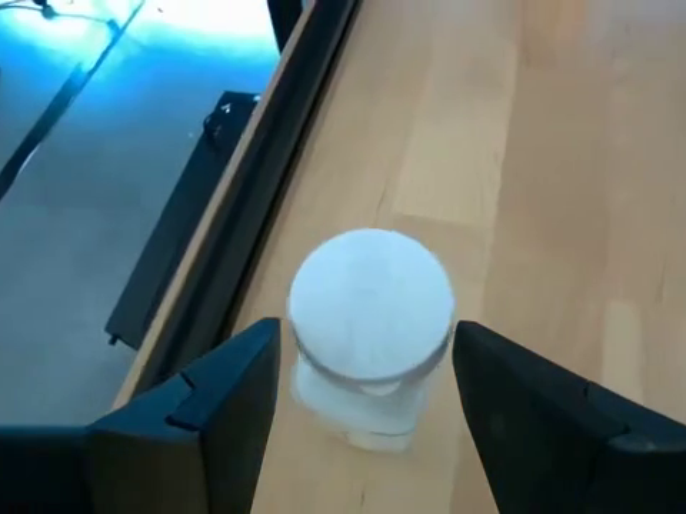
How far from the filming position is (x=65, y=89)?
156.2 cm

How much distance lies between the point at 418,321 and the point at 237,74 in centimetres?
158.6

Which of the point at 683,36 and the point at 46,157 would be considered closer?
the point at 683,36

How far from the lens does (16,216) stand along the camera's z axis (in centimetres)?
130.9

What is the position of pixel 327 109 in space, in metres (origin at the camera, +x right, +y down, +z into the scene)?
(-0.008, -0.078, 0.246)

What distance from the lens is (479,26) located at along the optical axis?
0.267 meters

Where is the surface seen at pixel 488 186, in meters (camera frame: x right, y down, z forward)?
(0.066, -0.032, 0.214)

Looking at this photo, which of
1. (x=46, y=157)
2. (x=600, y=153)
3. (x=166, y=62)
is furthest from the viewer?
(x=166, y=62)

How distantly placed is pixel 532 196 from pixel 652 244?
51 mm

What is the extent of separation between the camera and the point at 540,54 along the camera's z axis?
25.1cm

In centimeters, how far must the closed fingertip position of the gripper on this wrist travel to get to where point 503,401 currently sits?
3.7

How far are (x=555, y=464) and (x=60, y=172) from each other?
1.615 metres

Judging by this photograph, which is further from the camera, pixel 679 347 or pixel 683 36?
pixel 683 36

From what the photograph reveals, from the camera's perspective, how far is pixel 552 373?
7.6 centimetres

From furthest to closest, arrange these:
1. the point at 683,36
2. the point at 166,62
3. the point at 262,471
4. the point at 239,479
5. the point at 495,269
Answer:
1. the point at 166,62
2. the point at 683,36
3. the point at 495,269
4. the point at 262,471
5. the point at 239,479

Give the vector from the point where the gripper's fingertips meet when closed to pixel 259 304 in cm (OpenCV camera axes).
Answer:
(-4.2, 0.0, 8.6)

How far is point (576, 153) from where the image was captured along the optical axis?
0.718 ft

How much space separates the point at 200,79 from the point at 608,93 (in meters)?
1.510

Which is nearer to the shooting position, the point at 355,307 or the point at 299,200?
the point at 355,307

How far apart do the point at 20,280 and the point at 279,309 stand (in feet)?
4.298

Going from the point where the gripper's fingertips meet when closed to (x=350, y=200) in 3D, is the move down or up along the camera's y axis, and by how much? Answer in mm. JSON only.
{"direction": "up", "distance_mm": 47}

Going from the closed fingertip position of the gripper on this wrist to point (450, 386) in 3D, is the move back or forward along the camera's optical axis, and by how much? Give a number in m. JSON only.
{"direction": "forward", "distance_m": 0.064}

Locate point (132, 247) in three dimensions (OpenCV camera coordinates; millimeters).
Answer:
(-567, -25, 1218)

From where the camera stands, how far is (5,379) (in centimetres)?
106.4

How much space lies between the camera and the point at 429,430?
16.7 centimetres

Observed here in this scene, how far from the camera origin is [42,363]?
42.39 inches

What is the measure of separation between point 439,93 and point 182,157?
4.103 feet
